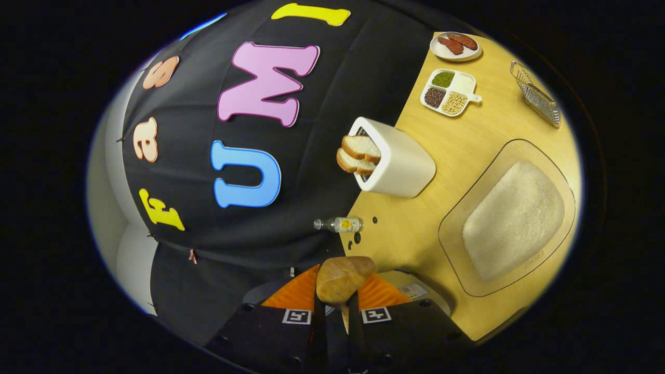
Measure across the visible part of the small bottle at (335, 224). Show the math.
True size ≈ 19.2 cm
Endpoints: (312, 224), (363, 225)
Size in the image = √((363 − 312)² + (225 − 224)²) = 51 px
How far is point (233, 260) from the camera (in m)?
0.717
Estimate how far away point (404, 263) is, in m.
0.390
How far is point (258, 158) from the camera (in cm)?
54.1
